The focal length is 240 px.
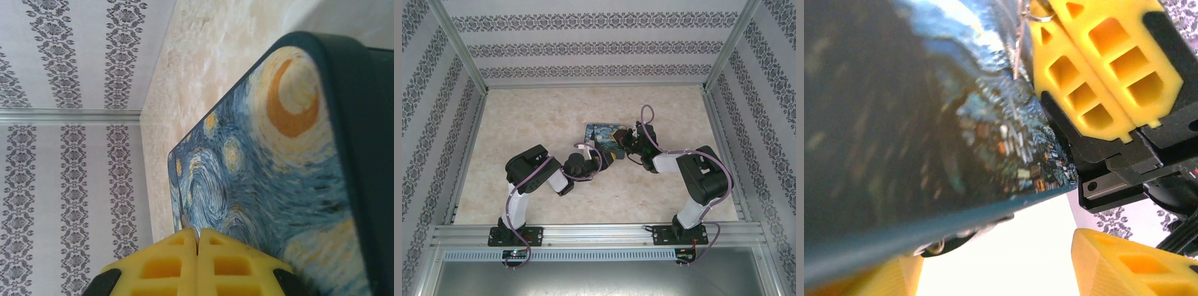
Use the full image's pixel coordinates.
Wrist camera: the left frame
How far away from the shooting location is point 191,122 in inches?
14.23

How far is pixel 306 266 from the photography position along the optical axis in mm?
63

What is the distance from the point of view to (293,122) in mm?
63

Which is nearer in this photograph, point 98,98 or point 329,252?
point 329,252

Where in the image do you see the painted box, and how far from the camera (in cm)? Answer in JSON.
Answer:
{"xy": [264, 172], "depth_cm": 7.7}

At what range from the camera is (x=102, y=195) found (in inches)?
28.55

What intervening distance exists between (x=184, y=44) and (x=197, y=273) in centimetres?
37.0

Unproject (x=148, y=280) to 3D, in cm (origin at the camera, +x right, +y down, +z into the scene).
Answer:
(-1.2, 3.2, 6.0)

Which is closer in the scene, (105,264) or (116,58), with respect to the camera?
(116,58)

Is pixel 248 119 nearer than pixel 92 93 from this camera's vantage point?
Yes

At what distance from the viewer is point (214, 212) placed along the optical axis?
0.374 ft

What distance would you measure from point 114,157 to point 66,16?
0.427m

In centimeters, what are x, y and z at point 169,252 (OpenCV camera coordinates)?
(-0.8, 3.1, 7.3)

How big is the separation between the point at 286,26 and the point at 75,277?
2.419 ft

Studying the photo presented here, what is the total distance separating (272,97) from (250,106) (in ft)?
0.040

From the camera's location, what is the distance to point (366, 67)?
54 millimetres

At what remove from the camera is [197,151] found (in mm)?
128

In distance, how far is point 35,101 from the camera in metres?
0.673
